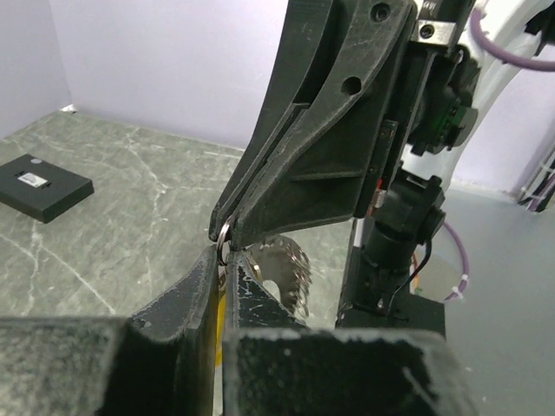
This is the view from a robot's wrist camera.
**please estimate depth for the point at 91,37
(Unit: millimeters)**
766

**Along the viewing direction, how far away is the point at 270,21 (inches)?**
26.4

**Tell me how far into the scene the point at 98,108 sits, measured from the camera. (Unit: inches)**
34.1

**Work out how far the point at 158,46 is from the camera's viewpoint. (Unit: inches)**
29.3

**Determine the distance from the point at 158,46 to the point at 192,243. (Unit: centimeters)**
45.1

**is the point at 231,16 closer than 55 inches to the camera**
Yes.

